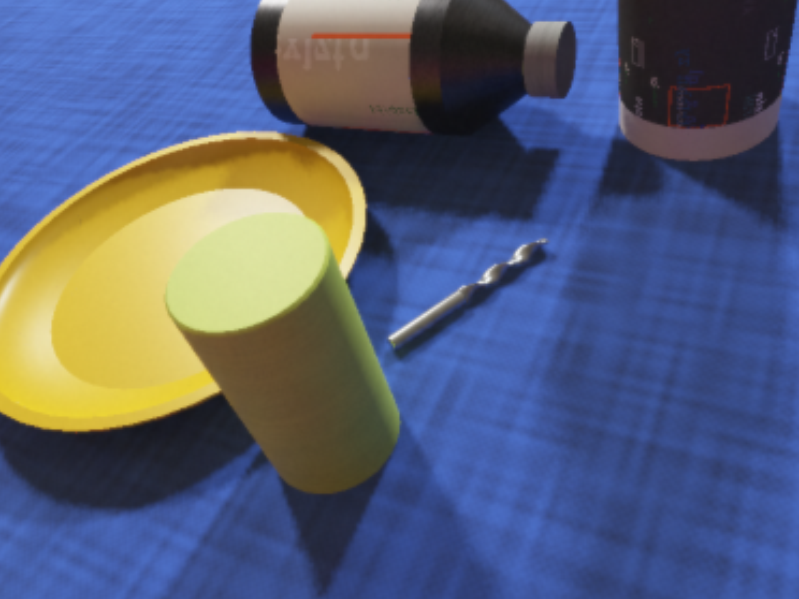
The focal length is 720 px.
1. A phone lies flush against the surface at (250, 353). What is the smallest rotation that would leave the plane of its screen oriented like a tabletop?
90 degrees
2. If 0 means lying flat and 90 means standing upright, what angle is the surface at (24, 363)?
26 degrees
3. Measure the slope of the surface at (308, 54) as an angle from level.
58 degrees
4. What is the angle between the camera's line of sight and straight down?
45 degrees
